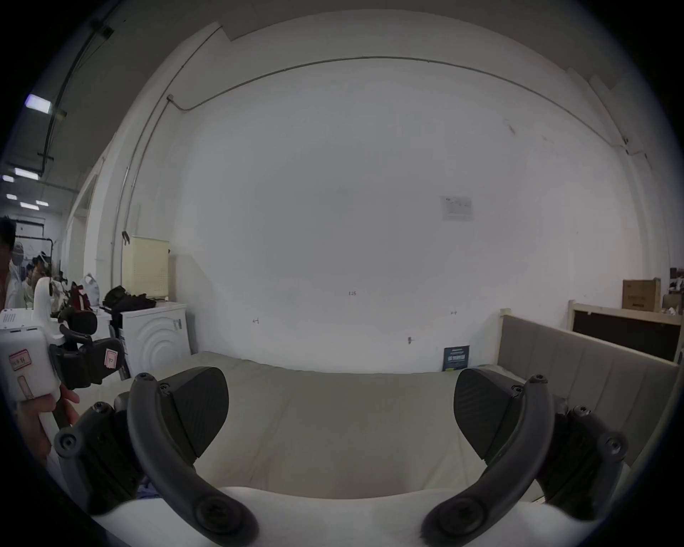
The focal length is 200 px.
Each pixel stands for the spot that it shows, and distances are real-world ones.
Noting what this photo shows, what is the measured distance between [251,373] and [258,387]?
0.174 meters

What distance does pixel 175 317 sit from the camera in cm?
109.5

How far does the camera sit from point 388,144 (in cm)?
116.1

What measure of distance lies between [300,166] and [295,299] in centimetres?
88.2

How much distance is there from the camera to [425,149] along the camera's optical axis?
112.7 cm

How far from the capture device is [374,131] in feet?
3.857

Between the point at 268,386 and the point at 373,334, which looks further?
the point at 373,334

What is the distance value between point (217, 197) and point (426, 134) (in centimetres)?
163.6

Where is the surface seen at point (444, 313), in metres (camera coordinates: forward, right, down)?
(1.079, 0.604, 0.237)

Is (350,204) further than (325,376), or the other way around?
(350,204)

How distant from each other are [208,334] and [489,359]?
2.016m

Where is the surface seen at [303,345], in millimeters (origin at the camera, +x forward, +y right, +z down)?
(1181, -239, 445)

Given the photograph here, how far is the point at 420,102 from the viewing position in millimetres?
1139

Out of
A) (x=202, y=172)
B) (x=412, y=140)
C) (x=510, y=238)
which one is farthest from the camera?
(x=202, y=172)

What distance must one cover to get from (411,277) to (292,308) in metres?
0.732

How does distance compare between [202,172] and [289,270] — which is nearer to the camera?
[289,270]

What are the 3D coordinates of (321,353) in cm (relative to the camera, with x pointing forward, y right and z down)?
(116.3, -12.8, 48.4)

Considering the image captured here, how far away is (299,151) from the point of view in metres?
1.241

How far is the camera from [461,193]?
1.088m

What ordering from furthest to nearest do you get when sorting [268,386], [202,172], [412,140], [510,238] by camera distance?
[202,172]
[412,140]
[510,238]
[268,386]

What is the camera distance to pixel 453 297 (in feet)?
3.529

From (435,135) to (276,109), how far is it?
1305mm

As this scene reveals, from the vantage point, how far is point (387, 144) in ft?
3.813
